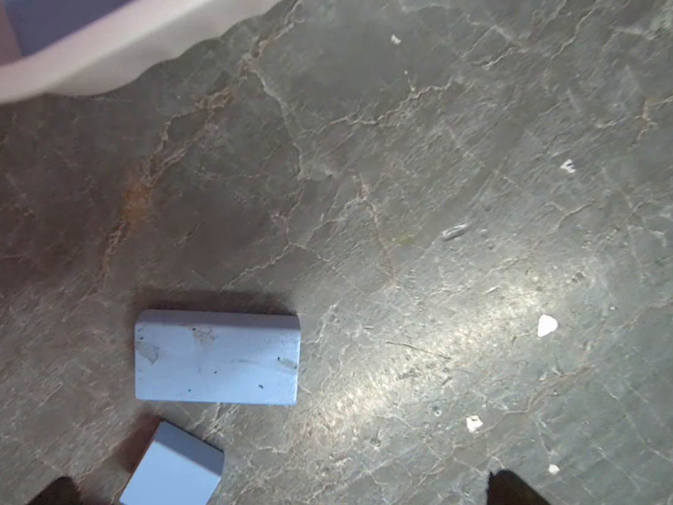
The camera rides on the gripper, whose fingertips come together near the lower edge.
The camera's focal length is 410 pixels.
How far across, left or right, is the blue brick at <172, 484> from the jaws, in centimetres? 4.3 centimetres to the left
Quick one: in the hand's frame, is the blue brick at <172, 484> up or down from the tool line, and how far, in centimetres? 5.7 centimetres down
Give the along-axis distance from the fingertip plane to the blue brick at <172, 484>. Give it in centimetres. 4.4 centimetres
